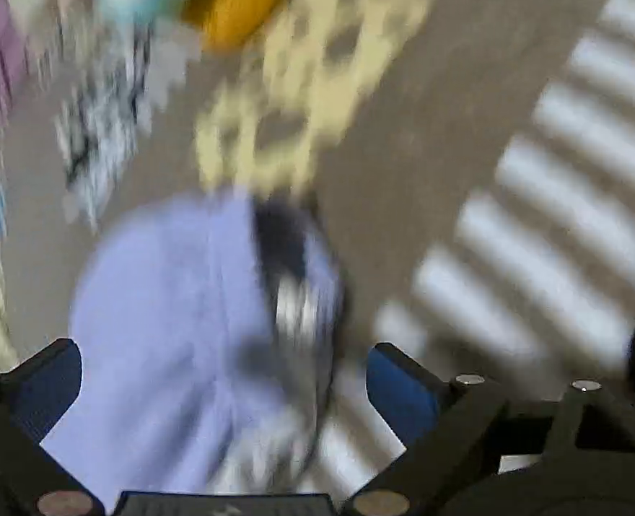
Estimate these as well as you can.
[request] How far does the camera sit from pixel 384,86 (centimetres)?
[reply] Around 21.5 centimetres.
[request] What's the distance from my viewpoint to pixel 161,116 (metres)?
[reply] Depth: 0.372 metres.
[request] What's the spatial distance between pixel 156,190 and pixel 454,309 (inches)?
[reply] It comes to 9.2 inches.
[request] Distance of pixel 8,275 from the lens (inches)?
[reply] 21.7 inches, roughly.
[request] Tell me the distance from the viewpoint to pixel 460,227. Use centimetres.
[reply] 17.1 centimetres from the camera.
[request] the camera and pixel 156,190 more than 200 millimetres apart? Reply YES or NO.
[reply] YES
